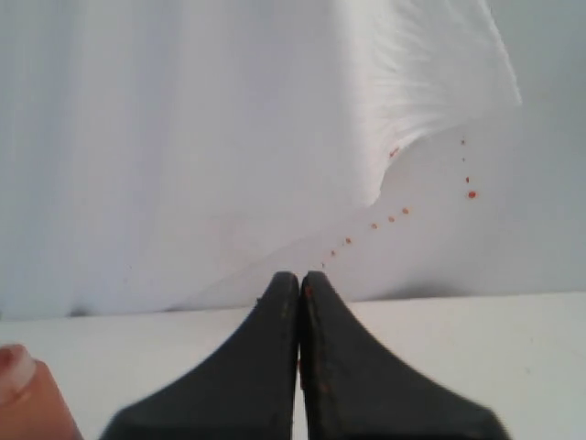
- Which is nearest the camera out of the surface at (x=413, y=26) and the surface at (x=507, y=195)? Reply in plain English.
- The surface at (x=413, y=26), by the look of it.
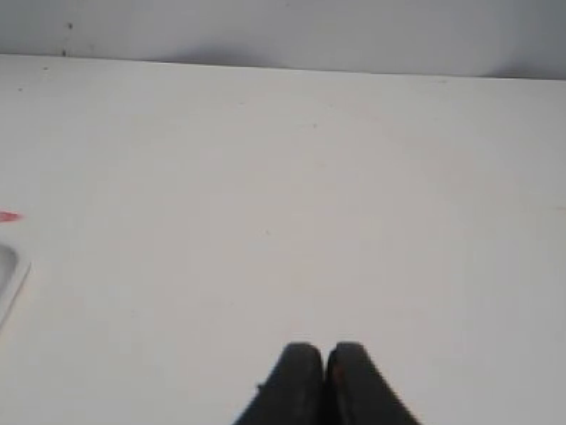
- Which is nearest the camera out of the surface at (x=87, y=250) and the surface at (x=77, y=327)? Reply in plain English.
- The surface at (x=77, y=327), by the look of it.
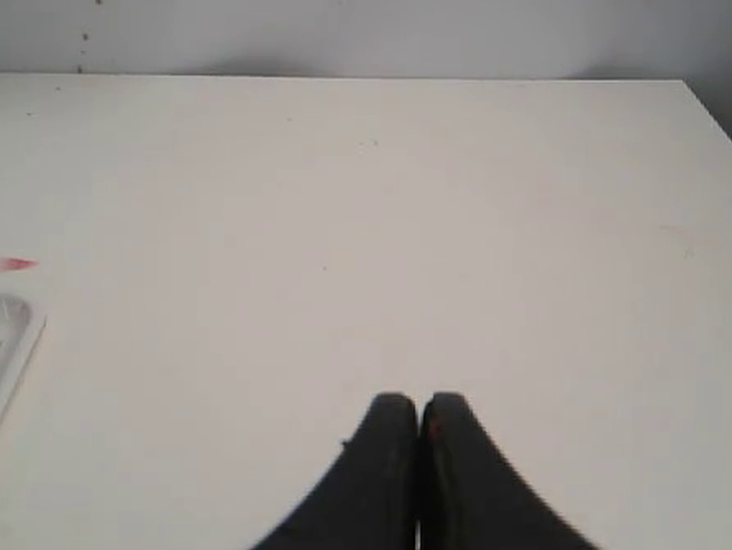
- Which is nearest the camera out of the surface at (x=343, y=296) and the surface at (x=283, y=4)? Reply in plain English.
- The surface at (x=343, y=296), by the look of it.
